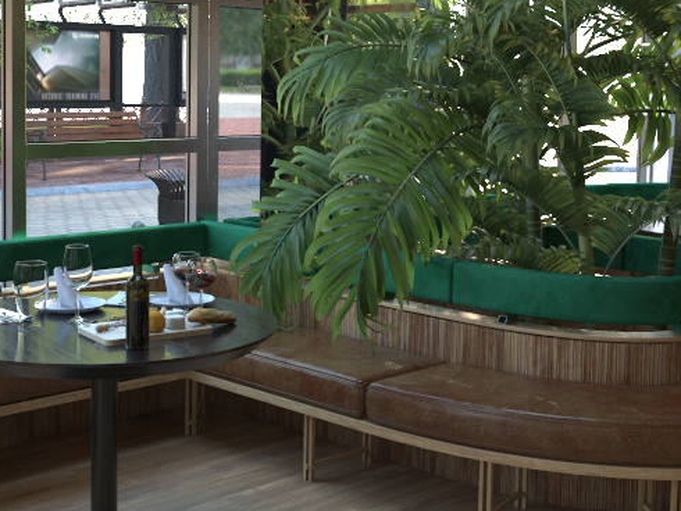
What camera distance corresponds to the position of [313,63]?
537cm

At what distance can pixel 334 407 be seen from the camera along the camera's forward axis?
14.9ft

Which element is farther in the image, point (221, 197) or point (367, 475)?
point (221, 197)

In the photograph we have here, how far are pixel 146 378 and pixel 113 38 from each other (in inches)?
61.4

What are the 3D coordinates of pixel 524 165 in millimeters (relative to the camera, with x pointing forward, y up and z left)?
(5124, 375, -769)

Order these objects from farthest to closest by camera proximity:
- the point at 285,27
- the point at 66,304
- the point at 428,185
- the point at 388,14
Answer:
the point at 388,14 → the point at 285,27 → the point at 428,185 → the point at 66,304

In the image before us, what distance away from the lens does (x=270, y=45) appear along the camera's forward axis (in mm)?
5569

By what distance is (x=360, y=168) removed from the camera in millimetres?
4707

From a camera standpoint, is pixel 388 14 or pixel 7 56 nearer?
pixel 7 56

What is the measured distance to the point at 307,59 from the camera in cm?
540

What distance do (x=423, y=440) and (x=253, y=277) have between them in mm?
1290

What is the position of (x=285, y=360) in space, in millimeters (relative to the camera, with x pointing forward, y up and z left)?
(4709, -393, 206)

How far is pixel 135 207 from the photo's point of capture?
5.70 meters

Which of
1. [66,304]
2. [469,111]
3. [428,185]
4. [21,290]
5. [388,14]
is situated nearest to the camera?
[21,290]

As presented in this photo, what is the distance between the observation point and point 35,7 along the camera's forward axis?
520 centimetres

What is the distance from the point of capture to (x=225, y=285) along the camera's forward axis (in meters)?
5.70

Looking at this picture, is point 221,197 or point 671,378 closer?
point 671,378

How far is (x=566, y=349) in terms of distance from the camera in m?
4.46

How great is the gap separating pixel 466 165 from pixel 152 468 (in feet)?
5.62

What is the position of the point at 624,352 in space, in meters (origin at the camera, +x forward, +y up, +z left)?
(4.40, -0.34, -1.01)

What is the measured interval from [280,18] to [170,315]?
86.5 inches

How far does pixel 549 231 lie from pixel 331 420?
1778mm

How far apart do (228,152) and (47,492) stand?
1848 mm
